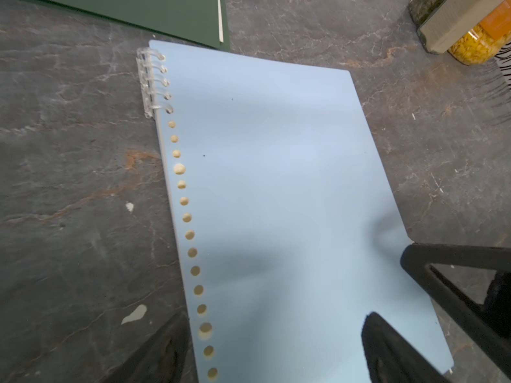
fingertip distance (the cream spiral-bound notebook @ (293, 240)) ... 6 centimetres
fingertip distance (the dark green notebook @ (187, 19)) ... 21 centimetres
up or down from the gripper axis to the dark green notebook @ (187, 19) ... up
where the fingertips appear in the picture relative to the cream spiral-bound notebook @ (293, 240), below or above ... below
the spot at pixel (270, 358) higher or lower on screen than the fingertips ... lower
